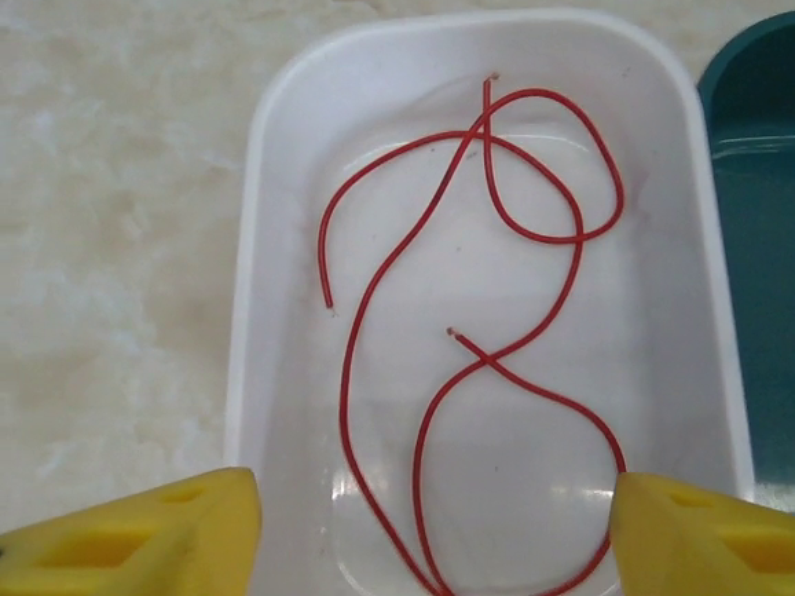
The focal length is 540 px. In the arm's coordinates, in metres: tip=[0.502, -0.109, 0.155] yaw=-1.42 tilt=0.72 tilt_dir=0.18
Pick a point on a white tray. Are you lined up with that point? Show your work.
White tray: pixel (275, 241)
Where the gripper would land, going straight down: (441, 469)
Offset right in the image ≈ -0.064 m
Offset up in the image ≈ 0.086 m
Image right, in the arm's axes = (cos(yaw), sin(yaw)) = (cos(-1.42), sin(-1.42)) = (0.150, -0.989)
Image up, in the arm's axes = (-sin(yaw), cos(yaw)) = (0.989, 0.150)
Move = offset right × image right + offset up × image up = -0.064 × (0.150, -0.989) + 0.086 × (0.989, 0.150) = (0.075, 0.076) m
Target = tip + move = (0.502, -0.109) + (0.075, 0.076) = (0.577, -0.033) m
Length of the move = √(0.075² + 0.076²) = 0.107 m
Lined up (within 0.02 m)? 0.107 ≥ 0.02, so no
